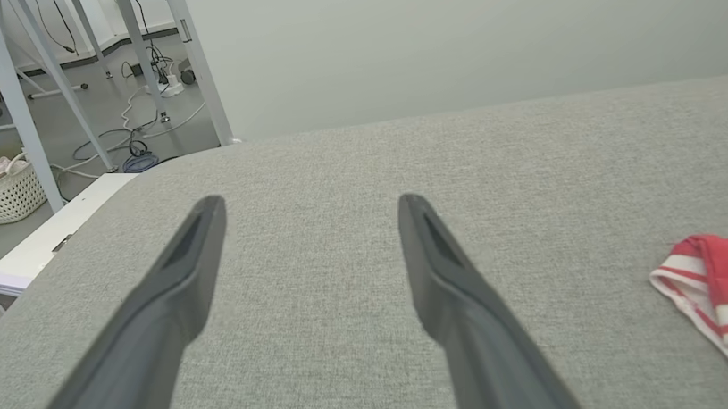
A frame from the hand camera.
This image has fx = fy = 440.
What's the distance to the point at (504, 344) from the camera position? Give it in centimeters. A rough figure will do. I'd estimate 7 cm.
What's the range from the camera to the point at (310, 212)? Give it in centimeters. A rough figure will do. It's roughly 33 cm from the lens.
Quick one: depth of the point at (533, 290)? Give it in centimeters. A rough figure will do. Depth: 24 cm.
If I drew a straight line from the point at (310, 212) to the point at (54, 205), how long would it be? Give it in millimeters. I get 1021 mm.
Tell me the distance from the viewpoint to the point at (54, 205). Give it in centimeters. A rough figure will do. It's roughly 101 cm from the lens.
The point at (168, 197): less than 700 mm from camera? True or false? True
